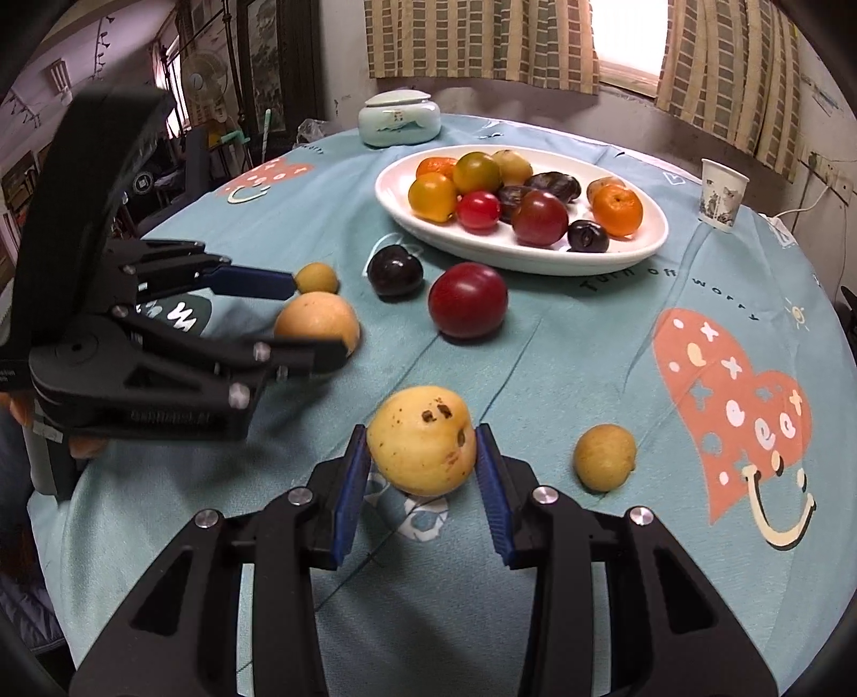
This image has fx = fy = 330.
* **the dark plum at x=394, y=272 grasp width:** 33 mm
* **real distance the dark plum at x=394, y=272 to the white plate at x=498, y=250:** 60 mm
